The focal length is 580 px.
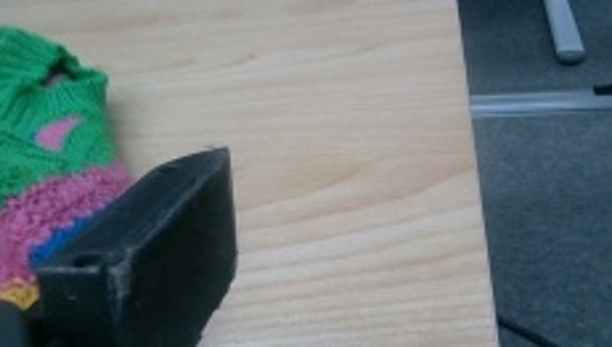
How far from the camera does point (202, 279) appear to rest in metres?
0.087

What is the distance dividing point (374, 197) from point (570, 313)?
0.795m

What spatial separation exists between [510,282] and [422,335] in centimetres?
85.4

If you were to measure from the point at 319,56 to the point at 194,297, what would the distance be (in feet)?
0.738

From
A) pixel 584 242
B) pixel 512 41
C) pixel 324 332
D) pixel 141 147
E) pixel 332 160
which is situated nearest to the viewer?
pixel 324 332

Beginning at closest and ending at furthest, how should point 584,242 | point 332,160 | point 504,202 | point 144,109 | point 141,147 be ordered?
point 332,160 < point 141,147 < point 144,109 < point 584,242 < point 504,202

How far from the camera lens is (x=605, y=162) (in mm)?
1109

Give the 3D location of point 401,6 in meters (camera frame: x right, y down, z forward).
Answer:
(0.056, -0.098, 0.330)

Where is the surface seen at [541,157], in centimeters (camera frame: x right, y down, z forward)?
(50.2, -3.3, 116.6)

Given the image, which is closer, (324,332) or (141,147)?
(324,332)

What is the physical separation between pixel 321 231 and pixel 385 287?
0.110 ft

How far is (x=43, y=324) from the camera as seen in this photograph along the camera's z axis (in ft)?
0.225

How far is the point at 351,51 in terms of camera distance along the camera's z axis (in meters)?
0.295

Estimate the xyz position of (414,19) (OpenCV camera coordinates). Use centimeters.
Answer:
(6.1, -8.6, 31.3)

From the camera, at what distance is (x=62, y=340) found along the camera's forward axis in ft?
0.224

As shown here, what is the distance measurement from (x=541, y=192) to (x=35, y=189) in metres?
1.068

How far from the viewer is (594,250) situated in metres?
0.940

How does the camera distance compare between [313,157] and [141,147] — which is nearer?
[313,157]

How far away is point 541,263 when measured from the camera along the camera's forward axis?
94.8cm

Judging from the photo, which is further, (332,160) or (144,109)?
(144,109)

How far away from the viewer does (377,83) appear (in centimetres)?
26.4

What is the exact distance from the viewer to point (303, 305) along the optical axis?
171mm
